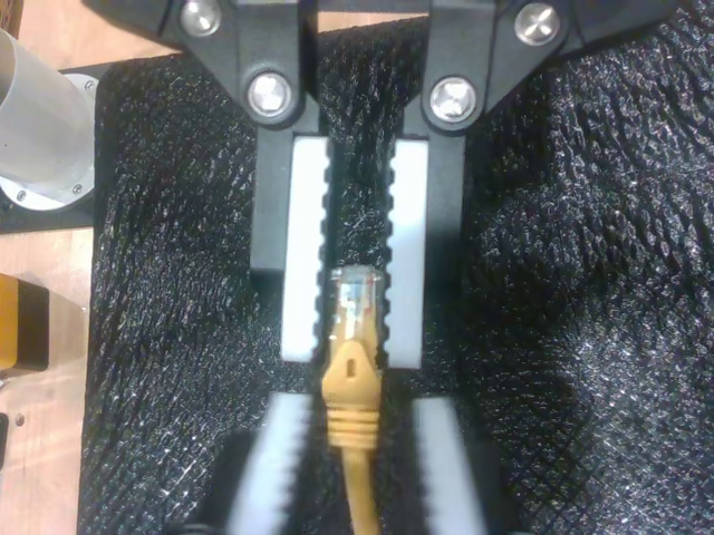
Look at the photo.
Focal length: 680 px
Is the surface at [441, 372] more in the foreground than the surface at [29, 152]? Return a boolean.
True
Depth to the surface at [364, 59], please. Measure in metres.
0.442
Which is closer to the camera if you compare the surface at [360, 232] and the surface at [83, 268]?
surface at [360, 232]
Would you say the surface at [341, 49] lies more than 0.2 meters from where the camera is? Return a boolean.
True
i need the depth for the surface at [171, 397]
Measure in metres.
0.437
